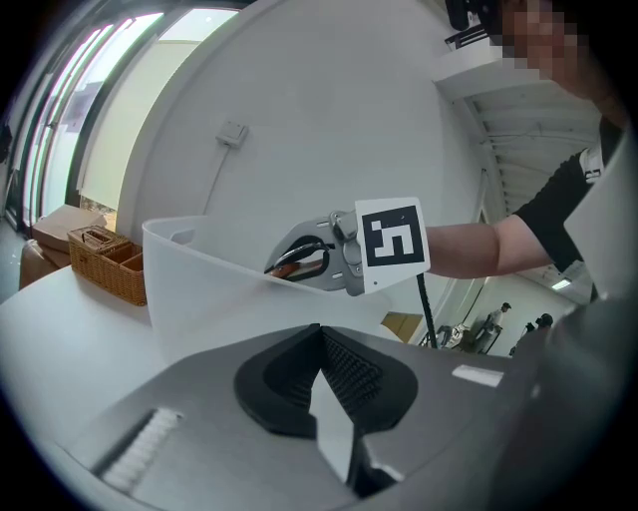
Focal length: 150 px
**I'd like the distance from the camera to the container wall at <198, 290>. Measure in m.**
0.130

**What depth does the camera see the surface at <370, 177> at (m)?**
0.639

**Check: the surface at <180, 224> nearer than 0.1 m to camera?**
No.

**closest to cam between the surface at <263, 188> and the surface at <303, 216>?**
surface at <263, 188>

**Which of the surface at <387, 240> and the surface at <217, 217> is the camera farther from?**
surface at <217, 217>

